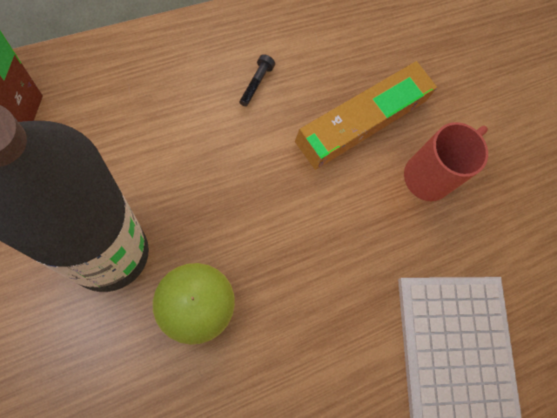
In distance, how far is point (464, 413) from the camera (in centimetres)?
53.8

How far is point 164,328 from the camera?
1.611 feet

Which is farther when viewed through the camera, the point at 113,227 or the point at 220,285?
the point at 220,285

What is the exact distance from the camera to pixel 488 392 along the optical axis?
548 millimetres

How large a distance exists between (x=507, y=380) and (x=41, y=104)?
63.3 cm

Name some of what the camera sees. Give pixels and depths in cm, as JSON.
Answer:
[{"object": "box", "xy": [364, 115], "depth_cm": 60.6}, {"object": "bolt", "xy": [264, 67], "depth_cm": 63.2}, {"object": "mug", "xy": [454, 153], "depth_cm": 61.1}, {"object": "bottle", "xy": [49, 197], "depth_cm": 30.7}]

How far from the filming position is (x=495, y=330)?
0.57 meters

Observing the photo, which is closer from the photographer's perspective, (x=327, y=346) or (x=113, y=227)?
(x=113, y=227)

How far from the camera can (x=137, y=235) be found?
487 millimetres

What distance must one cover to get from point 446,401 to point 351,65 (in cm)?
43.8

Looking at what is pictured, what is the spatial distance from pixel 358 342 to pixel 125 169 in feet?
1.10

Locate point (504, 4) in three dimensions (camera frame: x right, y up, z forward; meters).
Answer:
(0.344, 0.311, 0.736)

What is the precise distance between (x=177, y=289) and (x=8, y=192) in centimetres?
21.8

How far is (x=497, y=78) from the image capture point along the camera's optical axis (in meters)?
0.69

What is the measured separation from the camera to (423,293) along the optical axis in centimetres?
57.2

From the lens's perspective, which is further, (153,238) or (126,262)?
(153,238)

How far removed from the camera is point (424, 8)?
0.71m

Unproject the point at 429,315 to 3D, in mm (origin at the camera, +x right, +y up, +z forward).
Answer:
(176, -124, 569)
